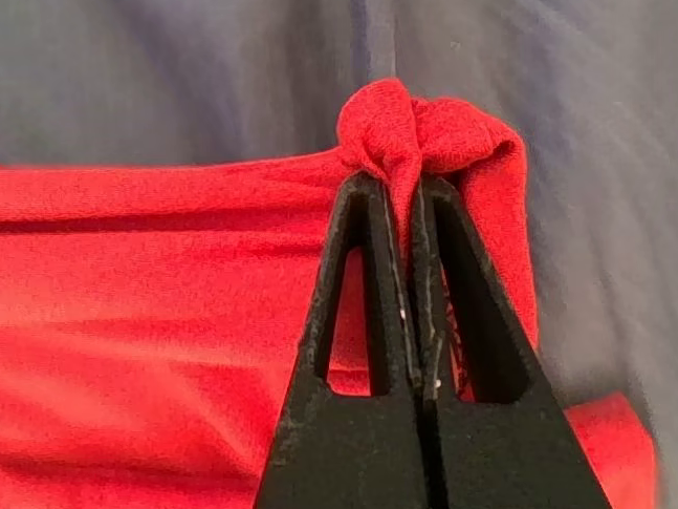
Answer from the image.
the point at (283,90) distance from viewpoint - 19.0 cm.
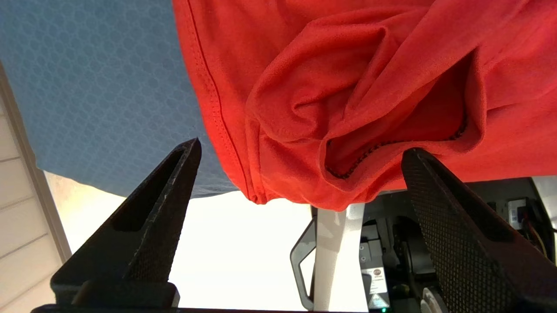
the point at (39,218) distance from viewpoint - 89.8 cm.
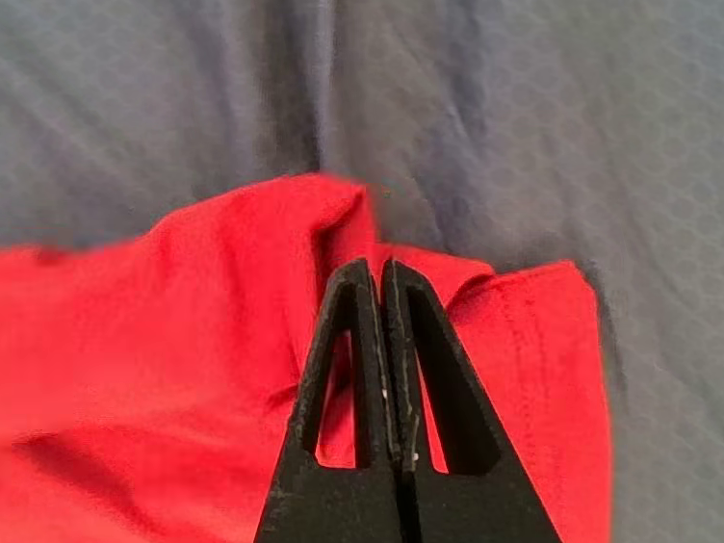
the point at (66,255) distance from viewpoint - 19.0 cm.
